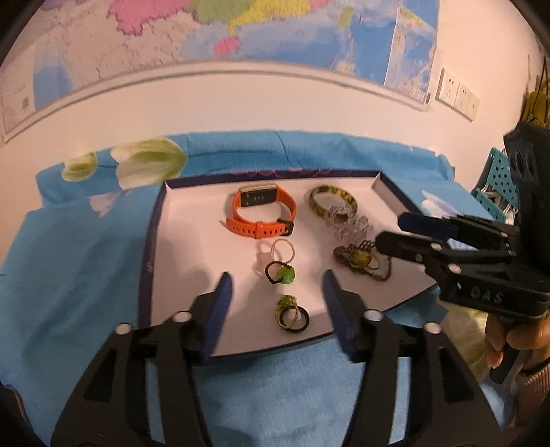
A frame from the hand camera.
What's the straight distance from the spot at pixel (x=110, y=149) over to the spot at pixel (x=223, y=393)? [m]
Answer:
0.345 meters
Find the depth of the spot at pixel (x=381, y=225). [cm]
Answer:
23.7 centimeters
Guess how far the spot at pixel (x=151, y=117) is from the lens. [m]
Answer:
0.241 meters
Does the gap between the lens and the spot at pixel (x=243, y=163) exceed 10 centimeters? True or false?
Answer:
True
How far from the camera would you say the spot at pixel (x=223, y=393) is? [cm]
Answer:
9.9 centimeters
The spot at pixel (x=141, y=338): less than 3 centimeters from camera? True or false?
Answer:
False
